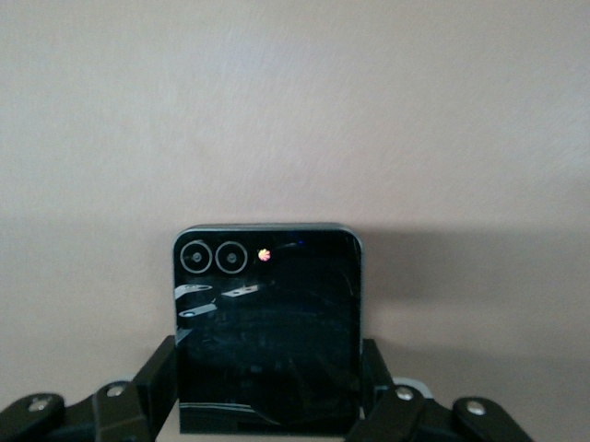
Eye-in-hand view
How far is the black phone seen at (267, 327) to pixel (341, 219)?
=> 5.3 cm
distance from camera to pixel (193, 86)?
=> 14.9 cm
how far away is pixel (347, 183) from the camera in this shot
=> 14.9 cm
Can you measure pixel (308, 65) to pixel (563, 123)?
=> 10.6 cm
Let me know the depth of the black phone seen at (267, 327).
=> 13.7 cm
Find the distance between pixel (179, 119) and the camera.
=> 15.0 cm
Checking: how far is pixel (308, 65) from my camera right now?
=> 14.6 cm
